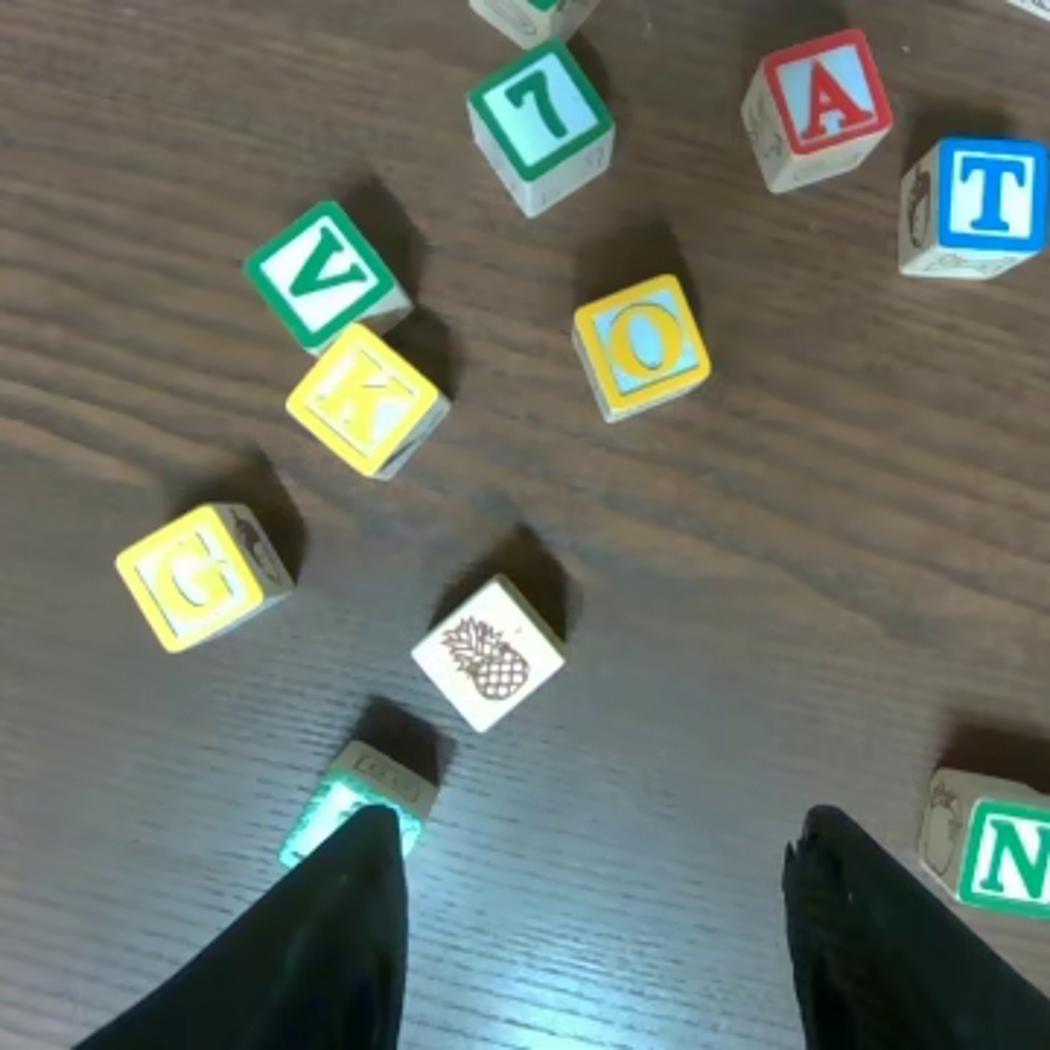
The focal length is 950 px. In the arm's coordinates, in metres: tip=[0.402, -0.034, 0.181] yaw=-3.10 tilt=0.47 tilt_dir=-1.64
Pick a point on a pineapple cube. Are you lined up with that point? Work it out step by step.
Pineapple cube: pixel (491, 648)
Spot straight below the gripper: (553, 661)
Gap right in the picture: about -0.017 m
Gap up in the picture: about 0.004 m
Picture right, in the arm's axes = (cos(yaw), sin(yaw)) = (cos(-3.10), sin(-3.10)) = (-0.999, -0.042)
Picture up, in the arm's axes = (-sin(yaw), cos(yaw)) = (0.042, -0.999)
Move = gap right * picture right + gap up * picture up = -0.017 * (-0.999, -0.042) + 0.004 * (0.042, -0.999) = (0.017, -0.003) m
Target = tip + move = (0.402, -0.034) + (0.017, -0.003) = (0.419, -0.037) m
Length of the move = sqrt(0.017^2 + (-0.003)^2) = 0.017 m
Lined up (within 0.02 m)? 0.017 < 0.02, so yes
